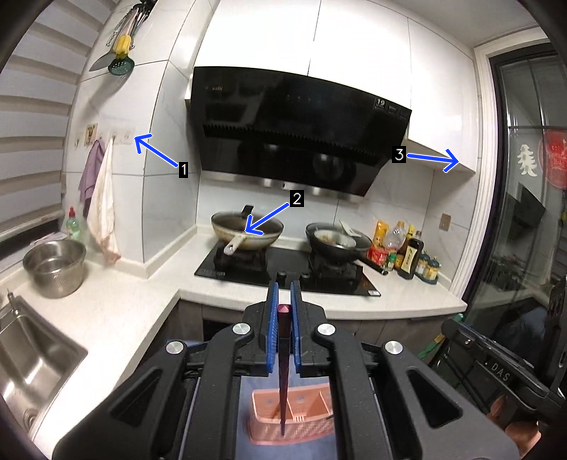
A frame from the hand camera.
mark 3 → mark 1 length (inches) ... 52.2
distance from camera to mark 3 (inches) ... 30.5
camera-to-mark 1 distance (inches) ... 20.9
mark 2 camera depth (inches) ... 33.7
